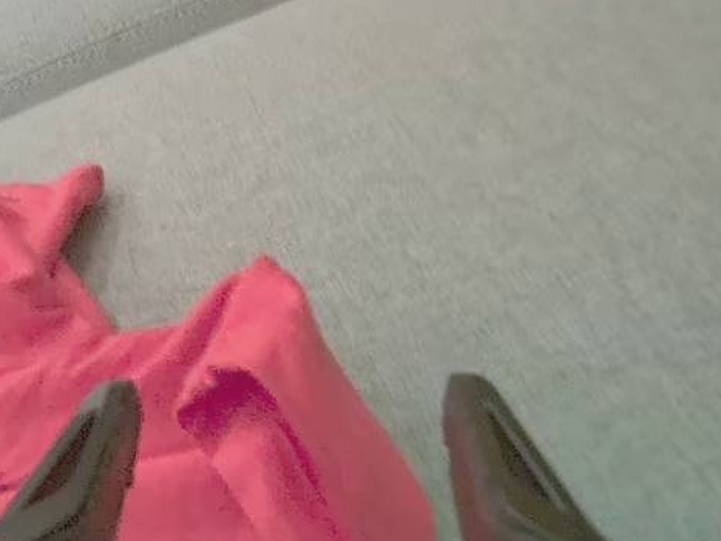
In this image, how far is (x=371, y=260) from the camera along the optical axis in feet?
0.68

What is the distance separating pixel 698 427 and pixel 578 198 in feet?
0.24

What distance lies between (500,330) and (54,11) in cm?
44.0

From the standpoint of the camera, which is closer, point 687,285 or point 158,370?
point 158,370

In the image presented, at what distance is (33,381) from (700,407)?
0.14m

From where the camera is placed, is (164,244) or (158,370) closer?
(158,370)

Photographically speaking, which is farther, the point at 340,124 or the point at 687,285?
the point at 340,124

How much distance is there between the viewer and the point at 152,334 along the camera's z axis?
16.9 cm

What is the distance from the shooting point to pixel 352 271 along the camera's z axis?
20.4 centimetres

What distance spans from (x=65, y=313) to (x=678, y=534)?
0.469ft

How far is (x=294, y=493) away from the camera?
4.96 inches

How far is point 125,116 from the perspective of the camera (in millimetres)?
310

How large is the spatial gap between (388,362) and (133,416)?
0.291ft

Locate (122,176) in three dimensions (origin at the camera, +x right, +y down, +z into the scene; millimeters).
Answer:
(-85, -33, 268)

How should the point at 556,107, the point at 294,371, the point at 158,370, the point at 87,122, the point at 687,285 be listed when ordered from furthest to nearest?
the point at 87,122 > the point at 556,107 > the point at 687,285 > the point at 158,370 > the point at 294,371

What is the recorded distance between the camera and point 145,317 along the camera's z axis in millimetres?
208

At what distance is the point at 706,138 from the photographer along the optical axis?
214 millimetres

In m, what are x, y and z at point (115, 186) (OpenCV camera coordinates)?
(-0.086, -0.030, 0.263)

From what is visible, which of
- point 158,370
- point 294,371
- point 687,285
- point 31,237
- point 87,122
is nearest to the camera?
point 294,371

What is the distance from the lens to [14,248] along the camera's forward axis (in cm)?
19.5

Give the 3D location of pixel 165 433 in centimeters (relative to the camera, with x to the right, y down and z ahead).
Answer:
(-4.1, 3.4, 15.5)

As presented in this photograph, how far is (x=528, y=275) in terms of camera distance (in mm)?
192

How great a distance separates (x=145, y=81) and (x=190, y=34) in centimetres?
18.1
